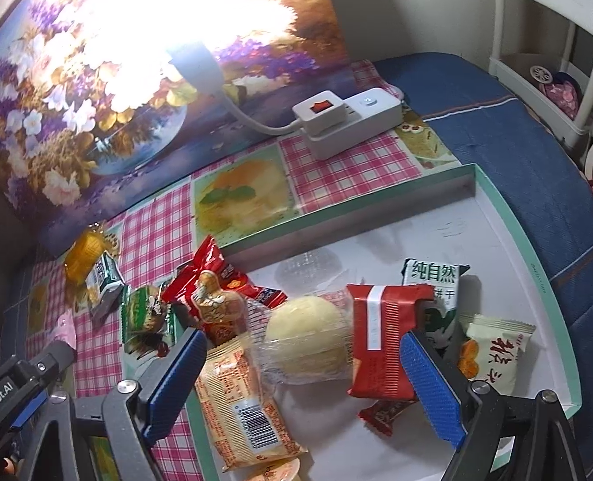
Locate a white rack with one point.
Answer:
[561, 54]

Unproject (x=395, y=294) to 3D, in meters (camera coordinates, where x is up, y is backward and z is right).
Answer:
(-0.032, -0.151, 0.059)

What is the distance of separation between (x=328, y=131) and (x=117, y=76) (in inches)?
10.16

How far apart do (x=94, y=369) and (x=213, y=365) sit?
0.729 ft

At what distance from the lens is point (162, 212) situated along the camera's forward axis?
1.046ft

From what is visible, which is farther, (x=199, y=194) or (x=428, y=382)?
(x=199, y=194)

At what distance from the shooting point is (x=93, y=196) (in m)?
0.321

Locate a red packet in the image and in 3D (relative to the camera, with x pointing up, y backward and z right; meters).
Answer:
(380, 341), at (-0.058, -0.143, 0.048)

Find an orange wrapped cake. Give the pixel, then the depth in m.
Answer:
(239, 403), 0.157 m

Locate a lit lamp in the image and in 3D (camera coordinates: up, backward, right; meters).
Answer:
(345, 116), at (0.127, -0.255, 0.049)

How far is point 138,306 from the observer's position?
0.238 m

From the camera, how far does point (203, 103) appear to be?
27.6 centimetres

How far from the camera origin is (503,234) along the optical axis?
0.185 m

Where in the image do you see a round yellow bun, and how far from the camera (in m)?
[305, 337], 0.159 m

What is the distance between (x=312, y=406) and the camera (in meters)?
0.174

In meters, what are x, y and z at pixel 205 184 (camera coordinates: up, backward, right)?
(0.070, -0.319, -0.112)

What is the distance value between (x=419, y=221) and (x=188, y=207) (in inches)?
10.03

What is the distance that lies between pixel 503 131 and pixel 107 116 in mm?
486

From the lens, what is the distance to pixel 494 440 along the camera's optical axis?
0.127ft

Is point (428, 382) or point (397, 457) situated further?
point (397, 457)

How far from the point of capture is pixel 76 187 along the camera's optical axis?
0.992ft

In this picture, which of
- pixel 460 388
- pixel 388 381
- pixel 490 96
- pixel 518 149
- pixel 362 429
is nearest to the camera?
pixel 460 388
